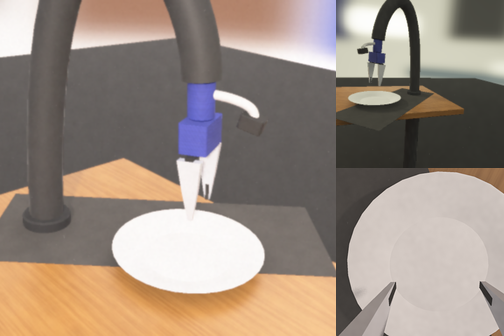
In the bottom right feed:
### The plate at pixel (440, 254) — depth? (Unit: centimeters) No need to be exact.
24 centimeters.

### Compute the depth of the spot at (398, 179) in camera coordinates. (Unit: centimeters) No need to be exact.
22 centimeters.

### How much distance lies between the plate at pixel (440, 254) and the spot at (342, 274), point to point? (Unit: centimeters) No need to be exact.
16 centimeters.

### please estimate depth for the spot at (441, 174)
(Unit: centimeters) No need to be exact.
20 centimeters.

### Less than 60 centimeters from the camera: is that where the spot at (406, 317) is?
Yes.

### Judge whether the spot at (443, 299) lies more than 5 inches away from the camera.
Yes.

